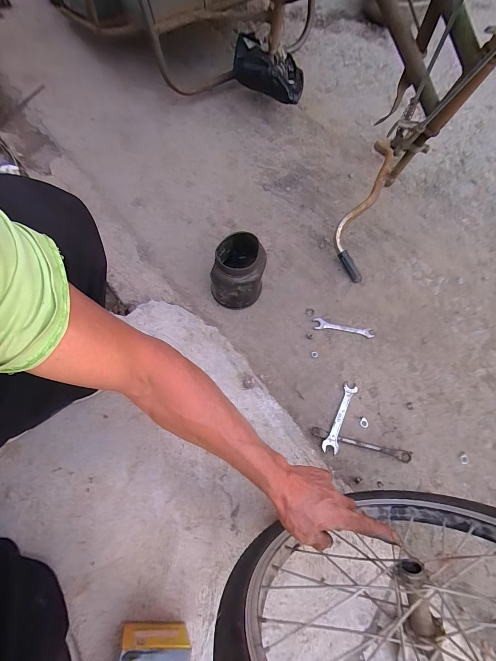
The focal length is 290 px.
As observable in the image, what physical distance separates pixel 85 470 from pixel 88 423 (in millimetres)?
87

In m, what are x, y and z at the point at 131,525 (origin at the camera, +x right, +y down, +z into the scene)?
(-0.209, 0.351, 0.514)

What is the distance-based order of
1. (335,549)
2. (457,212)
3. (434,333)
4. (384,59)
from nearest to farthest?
(335,549)
(434,333)
(457,212)
(384,59)

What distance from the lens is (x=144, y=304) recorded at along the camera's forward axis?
75.0cm

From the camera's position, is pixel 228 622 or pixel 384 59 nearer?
pixel 228 622

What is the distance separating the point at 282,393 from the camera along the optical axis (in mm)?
710

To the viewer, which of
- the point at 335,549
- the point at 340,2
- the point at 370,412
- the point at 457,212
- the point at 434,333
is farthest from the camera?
the point at 340,2

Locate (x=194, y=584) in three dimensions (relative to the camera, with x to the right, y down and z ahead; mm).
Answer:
(-93, 441, 496)

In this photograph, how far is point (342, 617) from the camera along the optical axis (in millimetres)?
514

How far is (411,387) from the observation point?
724 millimetres

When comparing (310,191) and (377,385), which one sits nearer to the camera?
(377,385)

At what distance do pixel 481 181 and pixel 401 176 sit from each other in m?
0.295

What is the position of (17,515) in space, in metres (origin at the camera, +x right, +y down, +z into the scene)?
(-0.401, 0.322, 0.498)

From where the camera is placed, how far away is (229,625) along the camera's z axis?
33.4cm

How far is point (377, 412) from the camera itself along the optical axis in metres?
0.694

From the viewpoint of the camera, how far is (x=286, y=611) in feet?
1.640

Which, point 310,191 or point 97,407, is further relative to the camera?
point 310,191

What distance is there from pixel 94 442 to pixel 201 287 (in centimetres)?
45.4

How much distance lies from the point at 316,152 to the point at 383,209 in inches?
13.76

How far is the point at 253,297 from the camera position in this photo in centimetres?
74.2

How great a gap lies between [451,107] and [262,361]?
0.691m

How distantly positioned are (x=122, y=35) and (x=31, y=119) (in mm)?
448

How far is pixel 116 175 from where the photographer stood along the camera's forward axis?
960 millimetres
